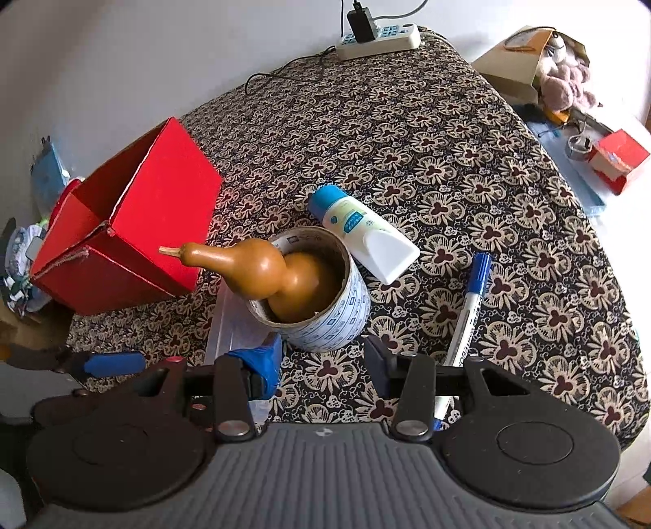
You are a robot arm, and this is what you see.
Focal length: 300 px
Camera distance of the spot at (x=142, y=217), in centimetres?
25.5cm
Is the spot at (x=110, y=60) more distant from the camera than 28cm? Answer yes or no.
Yes
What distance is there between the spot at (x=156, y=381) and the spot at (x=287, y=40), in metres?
0.726m
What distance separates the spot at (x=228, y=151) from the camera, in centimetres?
45.5cm
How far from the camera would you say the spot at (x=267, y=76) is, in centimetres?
59.5cm
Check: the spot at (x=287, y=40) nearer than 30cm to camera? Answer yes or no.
No
